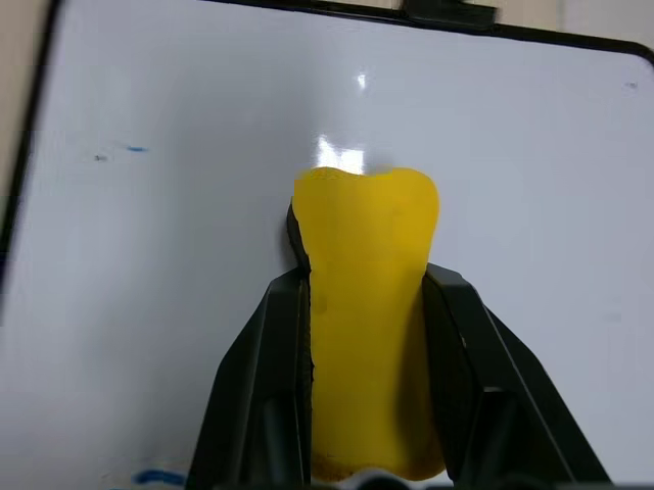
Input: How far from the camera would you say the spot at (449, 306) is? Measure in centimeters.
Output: The depth is 8 cm.
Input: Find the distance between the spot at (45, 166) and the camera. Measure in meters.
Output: About 0.11 m from the camera.
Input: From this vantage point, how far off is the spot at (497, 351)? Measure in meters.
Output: It's about 0.07 m away.
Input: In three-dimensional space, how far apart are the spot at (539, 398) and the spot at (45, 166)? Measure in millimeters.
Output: That's roughly 128 mm.
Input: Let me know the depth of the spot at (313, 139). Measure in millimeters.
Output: About 121 mm.
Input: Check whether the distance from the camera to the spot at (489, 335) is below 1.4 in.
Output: No.
